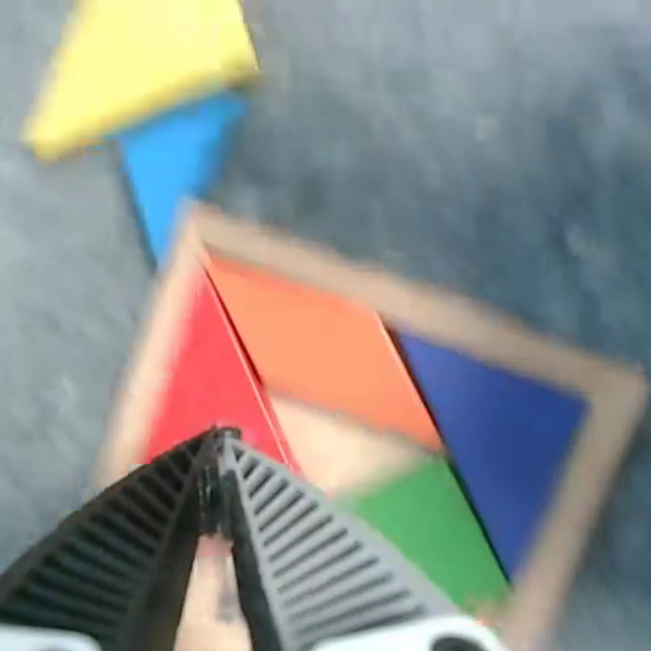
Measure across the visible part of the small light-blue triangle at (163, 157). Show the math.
True size ≈ 3.0 cm
Endpoints: (124, 133), (210, 187)
Size in the image = sqrt((210 - 124)^2 + (187 - 133)^2) = 102 px
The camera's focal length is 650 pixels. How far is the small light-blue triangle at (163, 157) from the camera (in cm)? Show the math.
Distance from the camera = focal length * true size / size in the image = 650 * 3.0 / 102 = 19.1 cm
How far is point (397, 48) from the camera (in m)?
0.17
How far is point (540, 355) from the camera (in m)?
0.16
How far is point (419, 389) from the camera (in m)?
0.17
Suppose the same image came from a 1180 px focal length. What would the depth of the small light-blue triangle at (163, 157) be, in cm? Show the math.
Distance from the camera = focal length * true size / size in the image = 1180 * 3.0 / 102 = 34.7 cm
